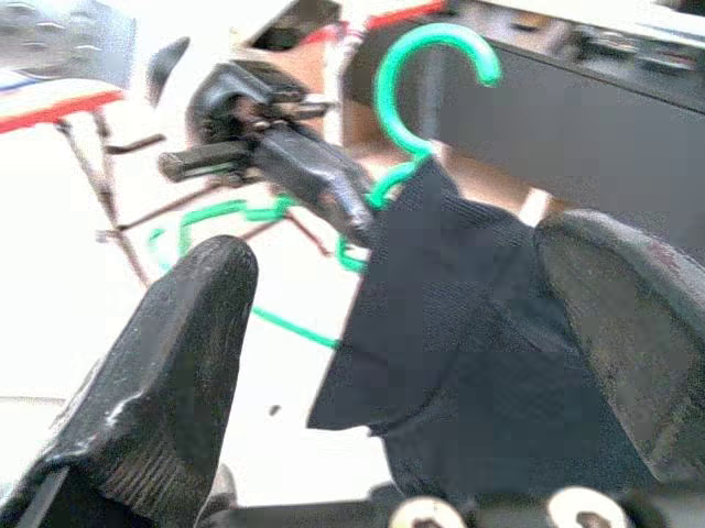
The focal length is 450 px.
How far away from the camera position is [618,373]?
8.0 cm

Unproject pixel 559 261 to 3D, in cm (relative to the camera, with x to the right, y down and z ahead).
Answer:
(4.4, 0.1, 9.7)

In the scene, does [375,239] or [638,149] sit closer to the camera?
[375,239]

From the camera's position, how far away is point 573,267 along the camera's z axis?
9.2cm

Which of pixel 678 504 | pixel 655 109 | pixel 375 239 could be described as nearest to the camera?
pixel 678 504

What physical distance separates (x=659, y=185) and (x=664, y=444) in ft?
3.308

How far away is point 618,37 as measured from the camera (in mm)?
961

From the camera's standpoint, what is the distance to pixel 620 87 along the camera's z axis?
2.860ft

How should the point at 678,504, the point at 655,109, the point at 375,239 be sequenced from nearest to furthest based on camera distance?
the point at 678,504 < the point at 375,239 < the point at 655,109

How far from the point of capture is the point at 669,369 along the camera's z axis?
0.066 meters

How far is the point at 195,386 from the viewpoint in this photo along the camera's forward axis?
0.219ft

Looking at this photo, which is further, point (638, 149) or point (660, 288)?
point (638, 149)

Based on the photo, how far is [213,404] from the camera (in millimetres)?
73

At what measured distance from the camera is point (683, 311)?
0.062 m

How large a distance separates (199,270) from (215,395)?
2.2 centimetres

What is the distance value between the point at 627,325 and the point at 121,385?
0.078 metres

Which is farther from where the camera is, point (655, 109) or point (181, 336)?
point (655, 109)

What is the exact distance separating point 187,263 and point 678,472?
0.279 ft

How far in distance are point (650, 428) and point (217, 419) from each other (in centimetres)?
7.2

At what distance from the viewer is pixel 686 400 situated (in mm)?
64

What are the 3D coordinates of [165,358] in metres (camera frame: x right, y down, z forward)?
(-0.026, 0.014, 0.060)

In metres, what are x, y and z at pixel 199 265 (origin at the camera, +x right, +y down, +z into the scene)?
(-0.028, 0.002, 0.079)
